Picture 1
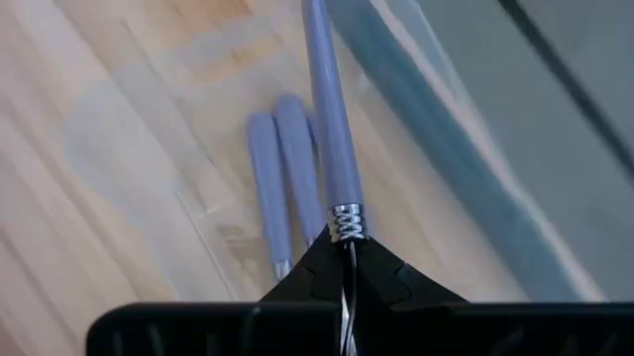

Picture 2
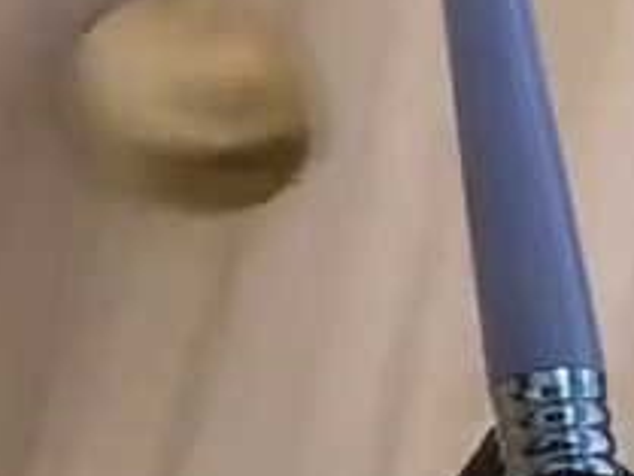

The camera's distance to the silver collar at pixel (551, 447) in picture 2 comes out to 3.4 inches.
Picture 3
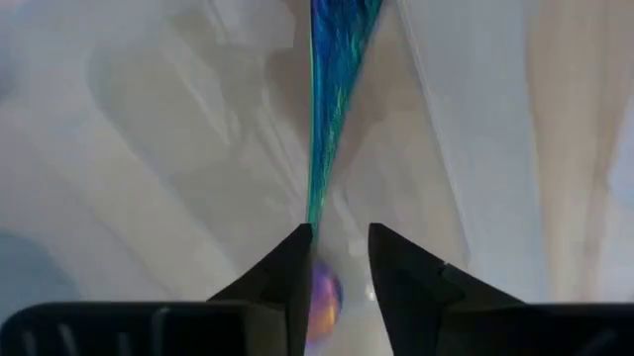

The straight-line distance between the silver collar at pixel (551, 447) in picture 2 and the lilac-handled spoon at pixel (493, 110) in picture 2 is 1.4 inches.
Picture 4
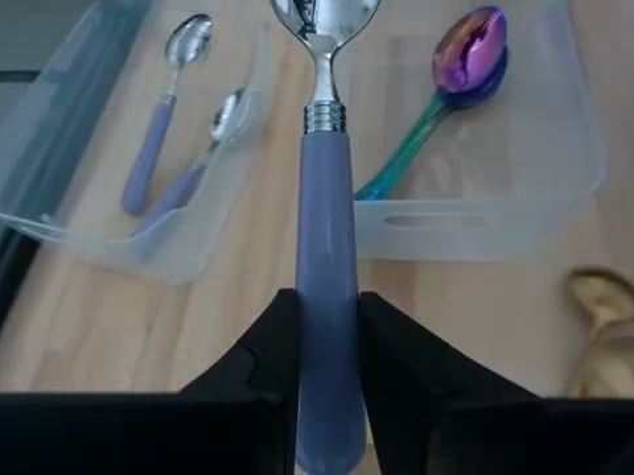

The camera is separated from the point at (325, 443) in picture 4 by 3.7 inches.
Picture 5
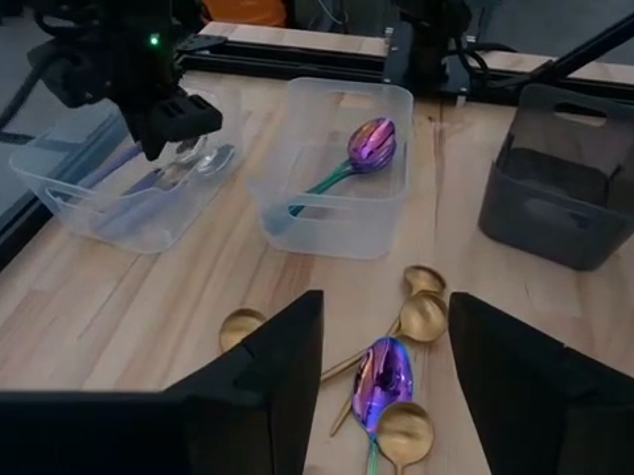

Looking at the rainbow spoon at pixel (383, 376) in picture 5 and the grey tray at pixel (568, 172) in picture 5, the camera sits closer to the rainbow spoon.
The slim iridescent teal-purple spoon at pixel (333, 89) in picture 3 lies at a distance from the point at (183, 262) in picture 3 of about 5.1 inches.
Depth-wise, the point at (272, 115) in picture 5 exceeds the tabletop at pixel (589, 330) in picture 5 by 9.4 inches.
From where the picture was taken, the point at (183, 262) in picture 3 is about 6.9 inches away.
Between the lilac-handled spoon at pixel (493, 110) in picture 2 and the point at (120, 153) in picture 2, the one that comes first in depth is the lilac-handled spoon at pixel (493, 110) in picture 2.
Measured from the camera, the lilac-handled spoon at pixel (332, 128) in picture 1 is 4.0 inches away.
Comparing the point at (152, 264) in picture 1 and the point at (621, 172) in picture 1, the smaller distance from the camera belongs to the point at (152, 264) in picture 1.
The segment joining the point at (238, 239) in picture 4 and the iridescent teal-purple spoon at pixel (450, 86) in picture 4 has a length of 7.1 inches.
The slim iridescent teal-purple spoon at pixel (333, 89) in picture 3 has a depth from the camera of 4.3 inches.
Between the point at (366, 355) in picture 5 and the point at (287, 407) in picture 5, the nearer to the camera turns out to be the point at (287, 407) in picture 5.
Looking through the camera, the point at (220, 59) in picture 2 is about 6.5 inches away.
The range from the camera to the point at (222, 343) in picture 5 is 13.6 inches.
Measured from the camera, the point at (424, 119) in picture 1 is 7.4 inches away.
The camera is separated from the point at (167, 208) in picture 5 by 16.5 inches.
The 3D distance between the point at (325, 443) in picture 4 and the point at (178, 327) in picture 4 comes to 7.8 inches.
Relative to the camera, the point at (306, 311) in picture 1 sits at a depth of 1.4 inches.
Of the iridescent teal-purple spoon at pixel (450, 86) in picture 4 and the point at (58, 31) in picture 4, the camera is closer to the iridescent teal-purple spoon at pixel (450, 86) in picture 4.
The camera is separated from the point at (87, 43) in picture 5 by 13.6 inches.
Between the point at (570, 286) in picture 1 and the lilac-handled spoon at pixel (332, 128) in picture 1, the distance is 7.0 inches.
